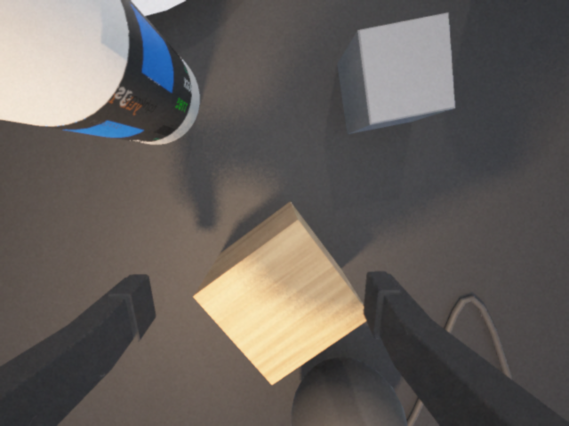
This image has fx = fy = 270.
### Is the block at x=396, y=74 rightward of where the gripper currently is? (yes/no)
yes

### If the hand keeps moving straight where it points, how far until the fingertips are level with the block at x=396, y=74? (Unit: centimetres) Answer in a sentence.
In the pointing direction, the distance still to close between the jaws and the block at x=396, y=74 is 3.6 cm.

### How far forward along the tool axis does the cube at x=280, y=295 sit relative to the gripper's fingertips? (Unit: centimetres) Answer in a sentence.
The forward offset of the cube at x=280, y=295 from the gripper's fingertips along the tool axis is 0.7 cm.

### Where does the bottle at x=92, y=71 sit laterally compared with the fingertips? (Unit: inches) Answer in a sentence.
Compared with the fingertips, the bottle at x=92, y=71 sits off to the side by 1.6 in to the left.

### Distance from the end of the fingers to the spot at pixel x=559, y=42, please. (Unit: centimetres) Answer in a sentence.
Distance from the claw tips to the spot at pixel x=559, y=42 is estimated at 22.2 cm.

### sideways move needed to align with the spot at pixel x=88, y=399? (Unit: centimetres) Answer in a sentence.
For the fingers to line up with the spot at pixel x=88, y=399, the hand should shift 12.7 cm to the left.

